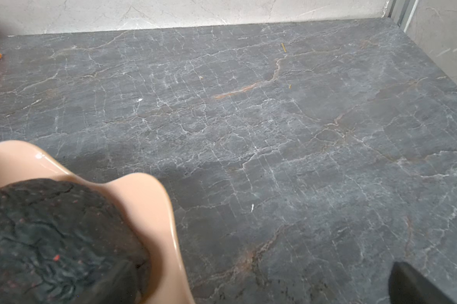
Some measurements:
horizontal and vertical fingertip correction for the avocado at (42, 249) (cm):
left by 8.8, up by 0.3
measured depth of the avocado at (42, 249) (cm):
10.0
